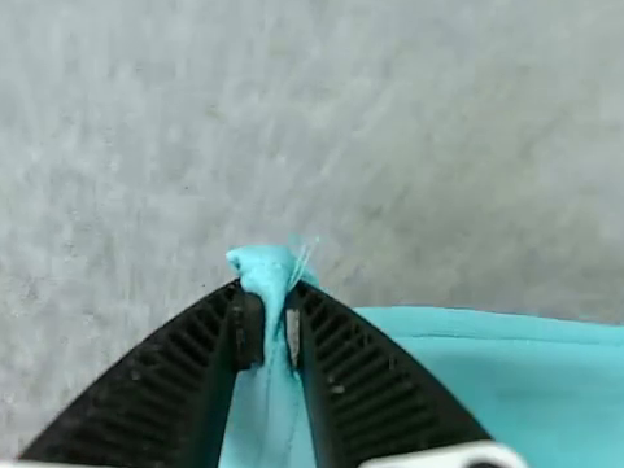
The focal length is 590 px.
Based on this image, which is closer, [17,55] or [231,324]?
[231,324]

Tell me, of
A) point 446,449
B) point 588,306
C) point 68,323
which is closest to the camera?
point 446,449

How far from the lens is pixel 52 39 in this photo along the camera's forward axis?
0.242 meters

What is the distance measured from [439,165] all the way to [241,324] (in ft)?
0.554

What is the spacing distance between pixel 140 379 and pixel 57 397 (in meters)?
0.150

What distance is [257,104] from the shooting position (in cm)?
25.3

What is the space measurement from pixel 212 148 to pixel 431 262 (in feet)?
0.346

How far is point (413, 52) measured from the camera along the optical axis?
10.59 inches

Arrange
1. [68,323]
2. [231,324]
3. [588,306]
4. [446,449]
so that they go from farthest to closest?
1. [588,306]
2. [68,323]
3. [231,324]
4. [446,449]

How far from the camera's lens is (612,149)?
11.06 inches

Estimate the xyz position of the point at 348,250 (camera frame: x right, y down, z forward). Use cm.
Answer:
(1.5, 0.7, 25.0)

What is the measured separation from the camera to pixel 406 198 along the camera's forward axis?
0.844 ft

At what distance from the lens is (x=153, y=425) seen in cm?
8.6

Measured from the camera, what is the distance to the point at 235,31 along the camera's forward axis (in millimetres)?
255

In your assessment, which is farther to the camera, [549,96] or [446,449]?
[549,96]

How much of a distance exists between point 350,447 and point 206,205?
0.171m

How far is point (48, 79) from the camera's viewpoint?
240 mm

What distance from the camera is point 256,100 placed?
25.3 centimetres

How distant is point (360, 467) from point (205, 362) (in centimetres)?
3.4

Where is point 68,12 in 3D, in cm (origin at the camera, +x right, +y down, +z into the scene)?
(-10.4, -9.4, 24.4)

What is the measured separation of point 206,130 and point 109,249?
0.063 m

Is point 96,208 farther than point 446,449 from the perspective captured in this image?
Yes

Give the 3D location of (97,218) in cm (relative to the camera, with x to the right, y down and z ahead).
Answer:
(-8.6, -0.6, 23.5)
